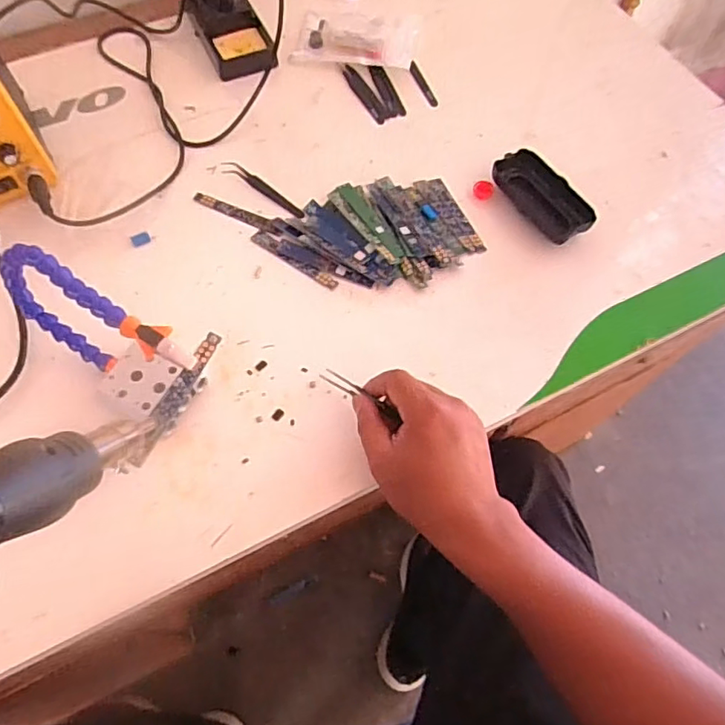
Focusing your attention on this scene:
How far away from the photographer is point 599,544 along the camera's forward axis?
1076 mm

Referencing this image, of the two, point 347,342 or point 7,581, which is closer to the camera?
point 7,581

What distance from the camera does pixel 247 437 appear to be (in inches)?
18.14

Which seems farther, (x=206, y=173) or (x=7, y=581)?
(x=206, y=173)

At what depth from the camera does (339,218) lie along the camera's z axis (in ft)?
1.811

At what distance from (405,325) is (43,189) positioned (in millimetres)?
366

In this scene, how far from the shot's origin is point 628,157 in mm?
609

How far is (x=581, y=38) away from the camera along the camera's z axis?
2.285 ft

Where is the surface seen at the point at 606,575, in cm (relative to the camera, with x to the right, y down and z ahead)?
(45.3, 39.5, 104.4)

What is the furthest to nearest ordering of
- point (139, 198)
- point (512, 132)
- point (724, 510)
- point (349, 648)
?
1. point (724, 510)
2. point (349, 648)
3. point (512, 132)
4. point (139, 198)

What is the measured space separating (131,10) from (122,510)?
644mm

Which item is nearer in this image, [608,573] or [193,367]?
[193,367]

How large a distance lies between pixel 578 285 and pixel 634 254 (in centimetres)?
7.5

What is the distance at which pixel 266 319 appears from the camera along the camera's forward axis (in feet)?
1.679

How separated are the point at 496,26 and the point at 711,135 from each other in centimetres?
29.3

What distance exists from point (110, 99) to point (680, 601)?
119.6cm

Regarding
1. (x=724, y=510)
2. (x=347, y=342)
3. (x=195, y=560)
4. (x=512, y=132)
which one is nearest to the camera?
(x=195, y=560)

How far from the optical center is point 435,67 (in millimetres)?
651

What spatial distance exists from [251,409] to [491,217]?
0.302 m

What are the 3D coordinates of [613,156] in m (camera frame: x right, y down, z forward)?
(0.273, -0.224, 0.610)

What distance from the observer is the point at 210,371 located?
0.485 metres

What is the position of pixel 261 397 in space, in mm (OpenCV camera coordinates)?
(-86, 29, 478)

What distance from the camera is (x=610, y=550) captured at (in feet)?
3.482
